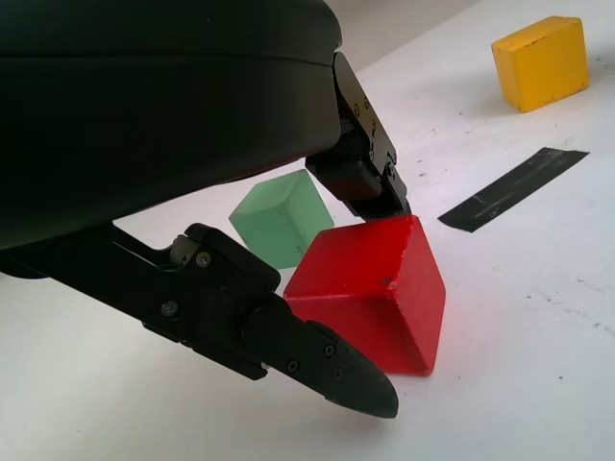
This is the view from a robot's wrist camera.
Operator: Taking depth into account, what's the distance between the green block at [281, 216] and the red block at [370, 289]? Measure in inches.
Robot: About 4.7 inches apart.
Operator: Depth of point [407, 38] minus depth of the red block at [370, 289]? Measure in inches.
Robot: I'd say 21.0 inches.
Operator: Would you say point [411, 267] lies more than 4 inches from where the camera is? (Y/N)
Robot: Y.
Operator: Tell me the distance from the viewpoint to the green block at [281, 216]. Measure in inches.
Robot: I'd estimate 9.1 inches.
Operator: Camera-to-point [534, 154] range? Measure in inches.
Robot: Approximately 8.9 inches.
